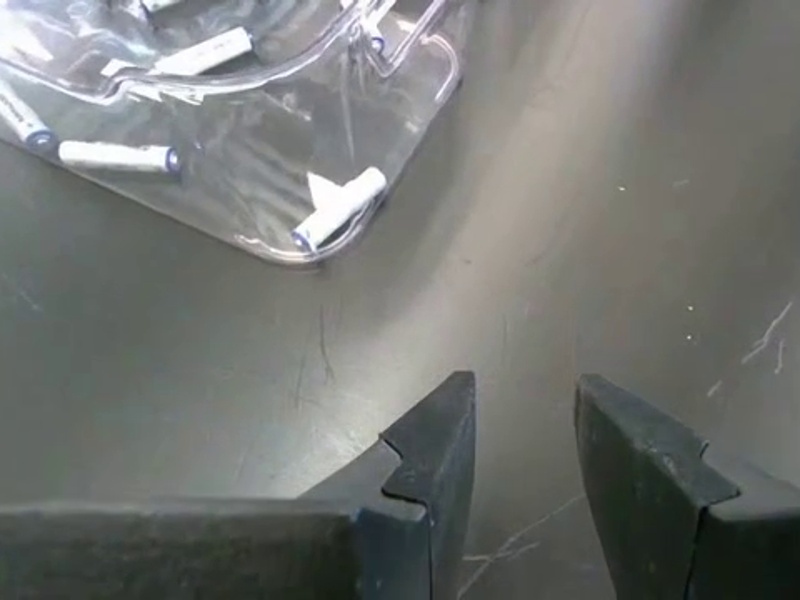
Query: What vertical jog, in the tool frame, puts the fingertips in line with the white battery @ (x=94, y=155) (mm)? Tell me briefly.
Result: It's 38 millimetres up.
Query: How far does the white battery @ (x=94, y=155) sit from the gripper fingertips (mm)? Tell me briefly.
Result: I estimate 215 millimetres.
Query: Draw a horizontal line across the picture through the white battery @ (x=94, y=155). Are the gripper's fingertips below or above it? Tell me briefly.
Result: The gripper's fingertips appear below the white battery @ (x=94, y=155) in the picture.
